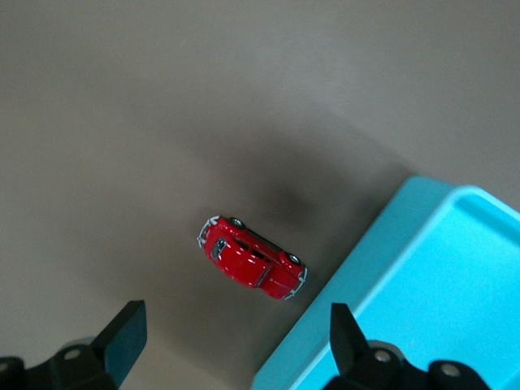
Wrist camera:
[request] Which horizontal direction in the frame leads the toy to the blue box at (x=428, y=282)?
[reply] right
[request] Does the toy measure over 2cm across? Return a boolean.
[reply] true
